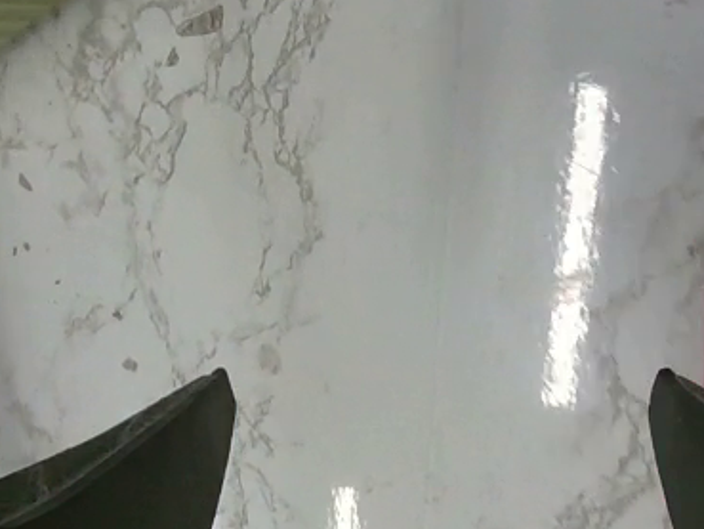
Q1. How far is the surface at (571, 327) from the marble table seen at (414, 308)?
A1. 59 mm.

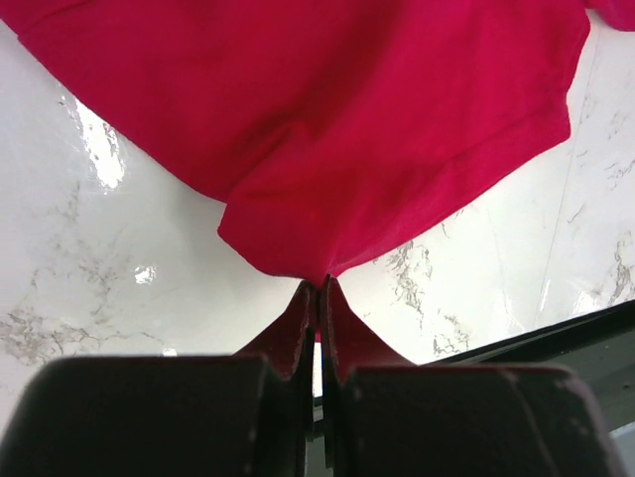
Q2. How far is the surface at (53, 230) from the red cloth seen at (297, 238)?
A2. 86 mm.

